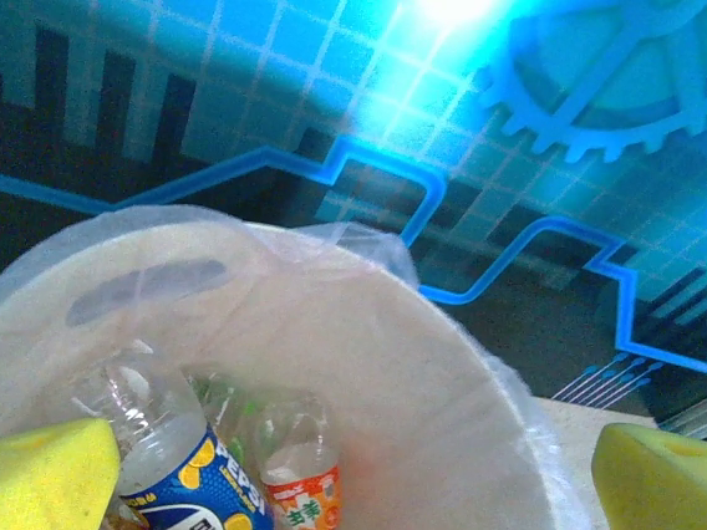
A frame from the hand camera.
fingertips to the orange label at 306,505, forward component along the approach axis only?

About 14.8 centimeters.

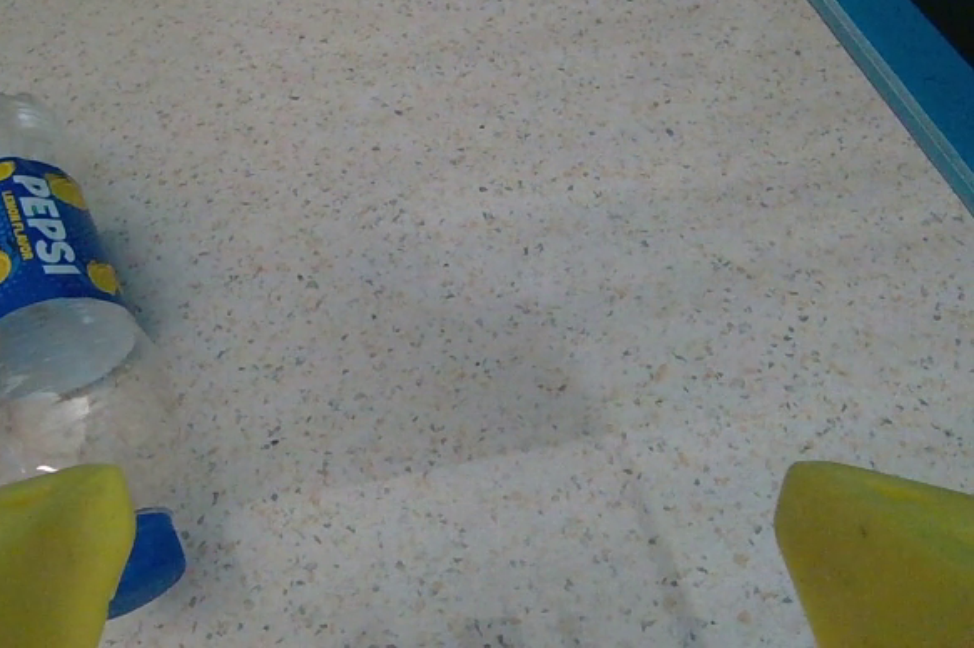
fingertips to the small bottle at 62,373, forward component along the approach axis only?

About 9.8 centimeters.

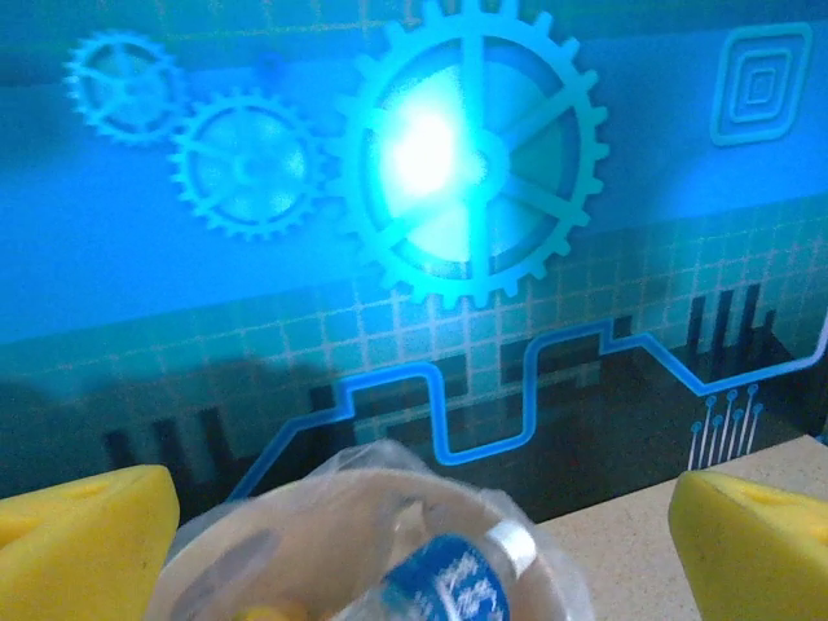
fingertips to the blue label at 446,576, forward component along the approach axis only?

About 10.5 centimeters.

